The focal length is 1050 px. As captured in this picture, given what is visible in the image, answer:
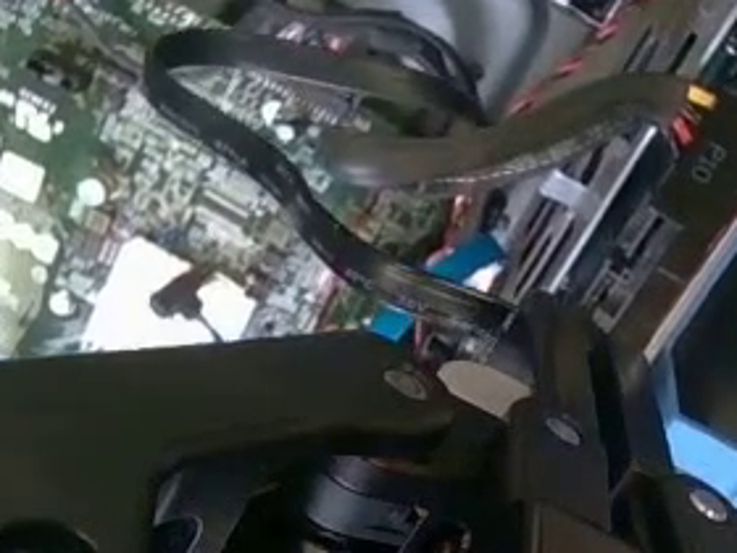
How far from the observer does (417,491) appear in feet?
0.355

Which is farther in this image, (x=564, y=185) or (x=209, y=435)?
(x=564, y=185)

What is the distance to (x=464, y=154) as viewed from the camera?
0.178 m

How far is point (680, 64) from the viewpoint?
0.616 ft

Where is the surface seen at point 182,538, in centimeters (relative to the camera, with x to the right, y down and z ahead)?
(-1.7, 2.4, 9.6)

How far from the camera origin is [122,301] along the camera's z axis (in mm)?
357

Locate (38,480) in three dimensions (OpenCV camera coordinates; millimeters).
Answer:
(-24, 15, 79)

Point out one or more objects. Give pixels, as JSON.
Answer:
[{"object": "black flat disk wire", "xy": [243, 143]}]

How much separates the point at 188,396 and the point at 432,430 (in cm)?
2.7

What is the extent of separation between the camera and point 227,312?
351 millimetres

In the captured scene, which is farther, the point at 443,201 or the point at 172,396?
the point at 443,201

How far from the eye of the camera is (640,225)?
18.8 centimetres

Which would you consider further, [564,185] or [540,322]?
[564,185]

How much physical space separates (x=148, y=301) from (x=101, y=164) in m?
0.045

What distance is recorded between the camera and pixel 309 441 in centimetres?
10.0

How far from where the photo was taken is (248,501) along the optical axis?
3.89 inches

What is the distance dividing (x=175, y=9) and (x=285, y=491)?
0.246 metres

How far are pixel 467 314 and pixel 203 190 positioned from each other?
7.55 inches
